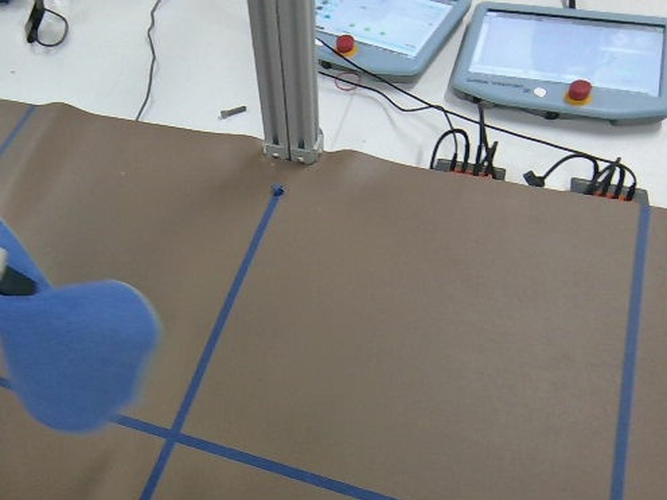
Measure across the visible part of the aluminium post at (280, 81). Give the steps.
Real size ≈ 6.7 cm
Edge pixels: (257, 83), (317, 79)
Size in the image = √((317 − 257)² + (83 − 79)²) = 60 px
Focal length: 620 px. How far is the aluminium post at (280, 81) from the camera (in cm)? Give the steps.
Depth = focal length × real size / size in the image = 620 × 6.7 / 60 = 69.2 cm
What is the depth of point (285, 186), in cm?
75.9
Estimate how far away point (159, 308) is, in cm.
68.6
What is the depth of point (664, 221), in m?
0.669
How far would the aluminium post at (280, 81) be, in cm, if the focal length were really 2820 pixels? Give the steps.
Depth = focal length × real size / size in the image = 2820 × 6.7 / 60 = 314.9 cm
